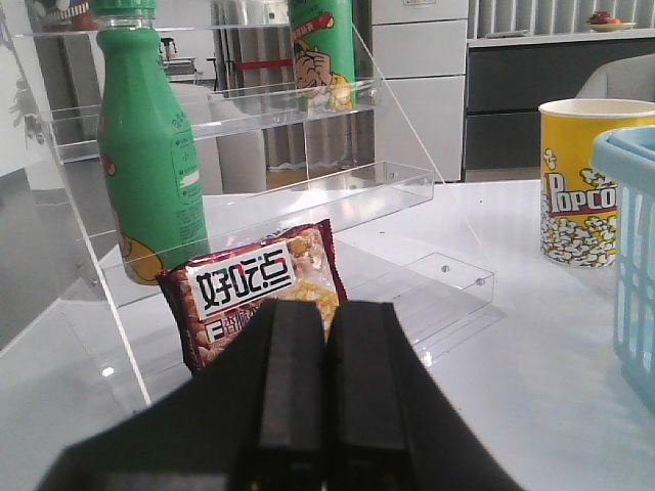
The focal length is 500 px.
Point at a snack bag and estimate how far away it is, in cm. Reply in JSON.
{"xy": [215, 291], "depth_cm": 34.8}
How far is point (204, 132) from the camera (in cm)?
43.2
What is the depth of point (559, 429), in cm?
35.5
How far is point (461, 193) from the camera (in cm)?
86.5
